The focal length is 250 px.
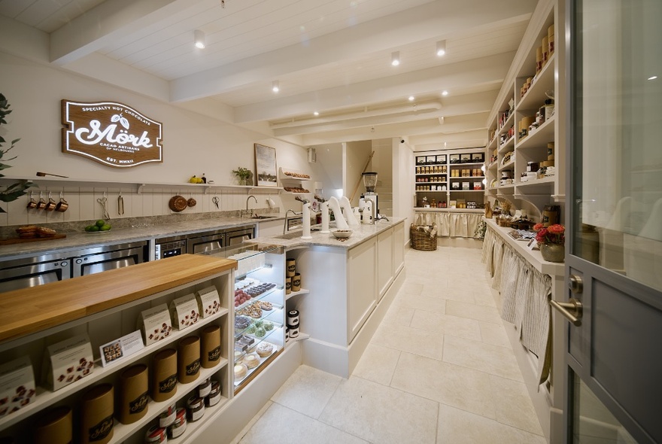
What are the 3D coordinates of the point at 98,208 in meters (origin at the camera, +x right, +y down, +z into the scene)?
(-2.80, -0.16, 3.02)

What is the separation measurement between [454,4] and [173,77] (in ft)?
11.5

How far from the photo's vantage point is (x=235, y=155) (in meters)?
4.80

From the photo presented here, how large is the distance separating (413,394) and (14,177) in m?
3.87

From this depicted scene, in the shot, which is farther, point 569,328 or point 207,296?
point 207,296

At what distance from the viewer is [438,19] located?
206 centimetres

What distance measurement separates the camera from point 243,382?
153 centimetres

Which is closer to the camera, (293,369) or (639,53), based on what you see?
(639,53)

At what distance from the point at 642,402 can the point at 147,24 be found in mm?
3308

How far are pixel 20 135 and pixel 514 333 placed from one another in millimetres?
5011

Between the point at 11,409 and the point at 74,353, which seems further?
the point at 74,353

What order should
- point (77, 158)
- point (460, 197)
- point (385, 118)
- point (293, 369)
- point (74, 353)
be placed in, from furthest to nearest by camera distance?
point (460, 197), point (385, 118), point (77, 158), point (293, 369), point (74, 353)

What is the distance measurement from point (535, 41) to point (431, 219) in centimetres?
540

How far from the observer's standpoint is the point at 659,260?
0.67 m

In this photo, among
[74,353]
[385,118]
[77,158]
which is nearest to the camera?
[74,353]

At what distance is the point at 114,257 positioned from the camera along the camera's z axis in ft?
8.18

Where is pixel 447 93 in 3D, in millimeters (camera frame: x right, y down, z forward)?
(1849, -2027, 3951)

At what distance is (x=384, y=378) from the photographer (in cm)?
195

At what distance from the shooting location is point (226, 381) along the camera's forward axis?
1.41m

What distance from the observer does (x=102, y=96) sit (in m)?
3.02

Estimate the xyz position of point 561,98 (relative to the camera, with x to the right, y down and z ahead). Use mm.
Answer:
(1409, -756, 1527)

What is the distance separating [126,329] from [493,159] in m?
5.38

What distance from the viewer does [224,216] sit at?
181 inches
